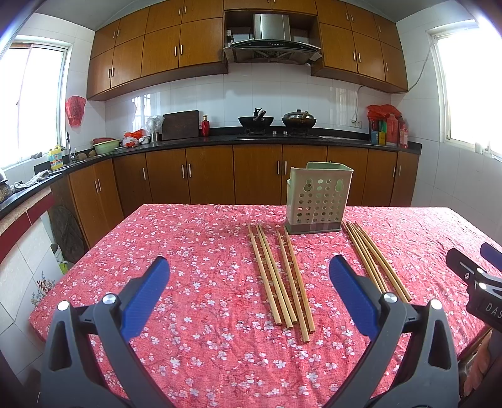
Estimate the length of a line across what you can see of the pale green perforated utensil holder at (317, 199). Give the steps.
Physical span ≈ 16.0 cm
Edge pixels: (316, 233), (320, 161)
Span in pixels = sqrt((320 - 316)^2 + (233 - 161)^2) = 72 px
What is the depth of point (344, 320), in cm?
19.4
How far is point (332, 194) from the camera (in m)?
0.37
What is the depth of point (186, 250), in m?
0.35
